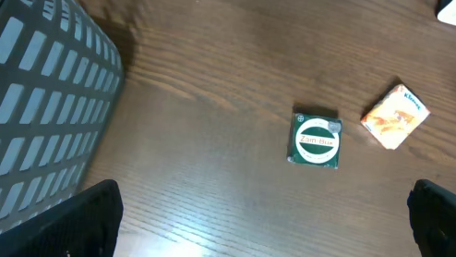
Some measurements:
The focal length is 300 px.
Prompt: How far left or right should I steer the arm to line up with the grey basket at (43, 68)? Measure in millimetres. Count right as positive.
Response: -151

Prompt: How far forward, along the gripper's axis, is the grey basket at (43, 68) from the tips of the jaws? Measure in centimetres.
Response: 12.1

